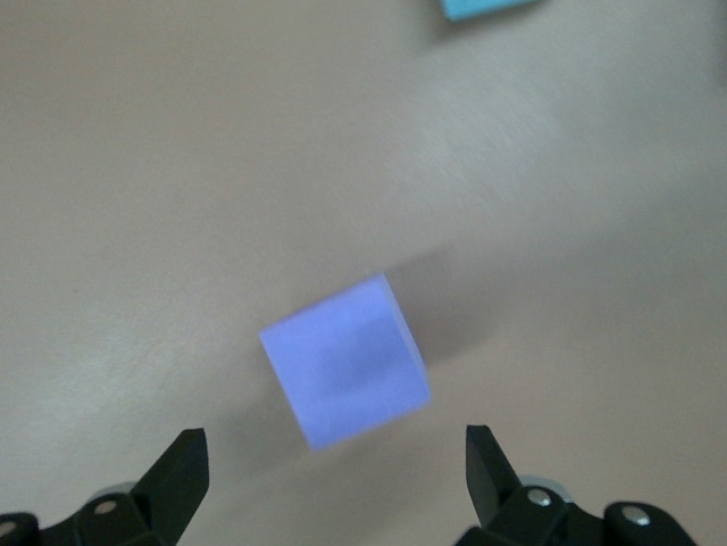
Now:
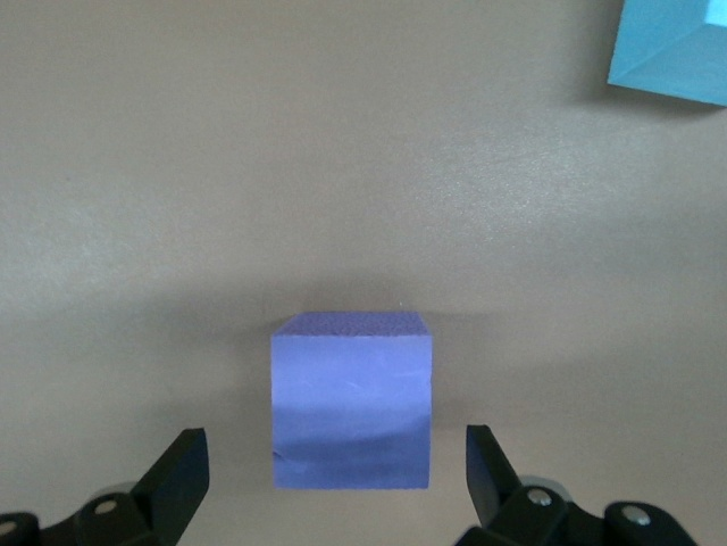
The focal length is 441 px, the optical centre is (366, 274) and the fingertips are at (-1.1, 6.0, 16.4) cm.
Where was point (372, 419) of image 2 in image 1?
[362, 363]
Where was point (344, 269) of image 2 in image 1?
[310, 263]
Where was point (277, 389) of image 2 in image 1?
[280, 372]
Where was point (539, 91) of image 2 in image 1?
[396, 52]
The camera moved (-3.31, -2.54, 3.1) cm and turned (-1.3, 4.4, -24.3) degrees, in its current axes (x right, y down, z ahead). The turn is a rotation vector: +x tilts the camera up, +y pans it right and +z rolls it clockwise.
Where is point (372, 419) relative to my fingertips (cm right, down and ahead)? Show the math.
In image 1: (362, 363)
Lens distortion: small
Without the rotation = (362, 363) rotated by (1.3, -4.4, 24.3) degrees = (295, 337)
Disparity in y = 337 - 419 = -82 px
Pixels from centre = 337 - 274 = 63 px
Depth = (focal length * move down - pixels from centre * move ahead) / disparity = (441 * (-2.54) - 63 * 3.1) / (-82) = (-1120.14 - 195.3) / (-82) = -1315.44 / (-82) = 16.0 cm
Right of the camera = (x - centre x) * depth / focal length = (372 - 366) * 16.0 / 441 = 0.2 cm
Down from the camera = (y - centre y) * depth / focal length = (419 - 274) * 16.0 / 441 = 5.3 cm
Offset = (right, down, depth) - fingertips = (0.2, 5.3, 16.0) - (-1.1, 6.0, 16.4) = (1.3, -0.7, -0.4) cm
Would closing now pinch that exact spot? yes
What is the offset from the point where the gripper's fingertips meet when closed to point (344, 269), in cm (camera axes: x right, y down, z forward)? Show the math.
In image 1: (310, 263)
Lens distortion: small
Without the rotation = (310, 263) rotated by (1.3, -4.4, 24.3) degrees = (288, 224)
Disparity in x = 288 - 344 = -56 px
Pixels from centre = 288 - 366 = -78 px
Depth = (focal length * move right - pixels from centre * move ahead) / disparity = (441 * (-3.31) - (-78) * 3.1) / (-56) = (-1459.71 - (-241.8)) / (-56) = -1217.91 / (-56) = 21.7 cm
Right of the camera = (x - centre x) * depth / focal length = (344 - 366) * 21.7 / 441 = -1.1 cm
Down from the camera = (y - centre y) * depth / focal length = (269 - 274) * 21.7 / 441 = -0.2 cm
Offset = (right, down, depth) - fingertips = (-1.1, -0.2, 21.7) - (-1.1, 6.0, 16.4) = (0.0, -6.2, 5.3) cm
Would closing now pinch that exact spot? no
